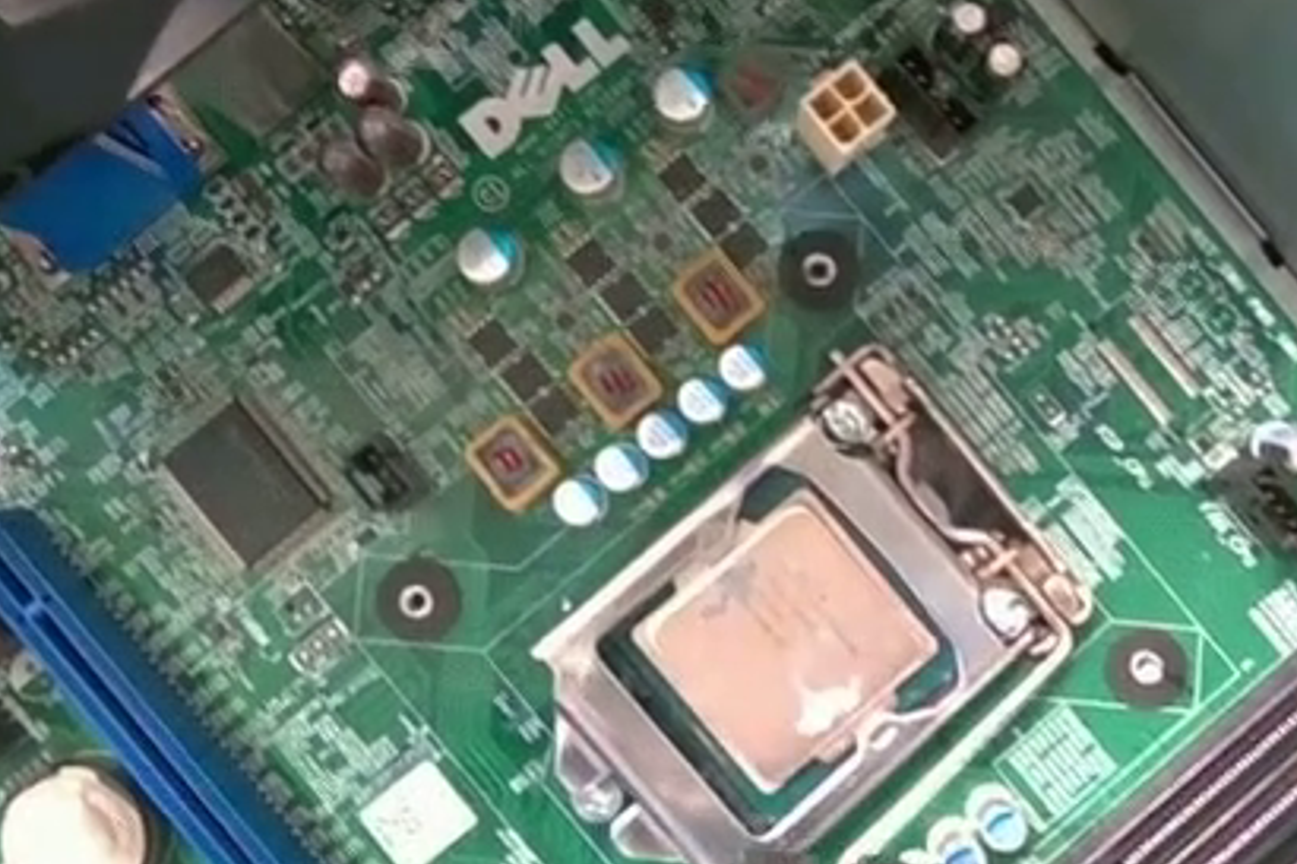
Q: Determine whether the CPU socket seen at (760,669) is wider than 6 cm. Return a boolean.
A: False
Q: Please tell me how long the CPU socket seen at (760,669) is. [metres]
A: 0.075 m
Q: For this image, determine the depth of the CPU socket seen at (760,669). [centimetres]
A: 17.2 cm
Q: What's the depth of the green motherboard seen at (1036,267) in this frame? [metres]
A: 0.182 m
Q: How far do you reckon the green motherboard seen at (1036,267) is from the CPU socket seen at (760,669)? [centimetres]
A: 7.0 cm
